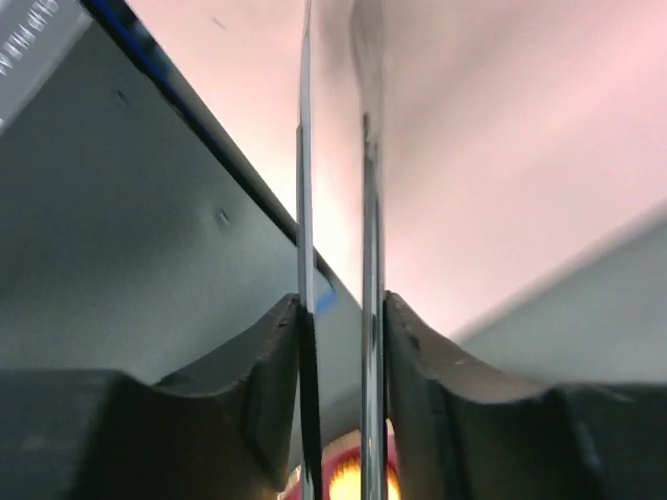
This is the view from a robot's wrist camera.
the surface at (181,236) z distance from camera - 9.8 inches
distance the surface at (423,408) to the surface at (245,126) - 7.4 inches
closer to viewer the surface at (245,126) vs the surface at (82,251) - the surface at (245,126)
